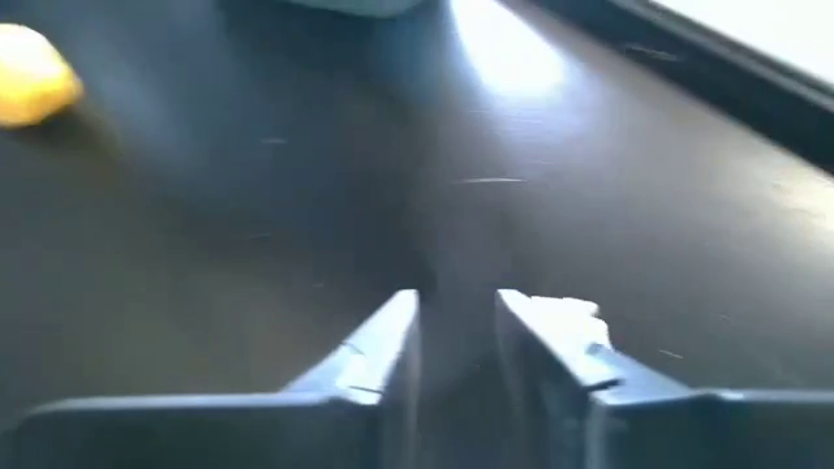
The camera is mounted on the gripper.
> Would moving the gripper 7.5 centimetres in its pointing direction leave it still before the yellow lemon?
Yes.
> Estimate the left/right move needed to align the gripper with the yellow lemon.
22.6 centimetres to the left.
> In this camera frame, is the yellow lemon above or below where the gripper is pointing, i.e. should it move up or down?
Up.
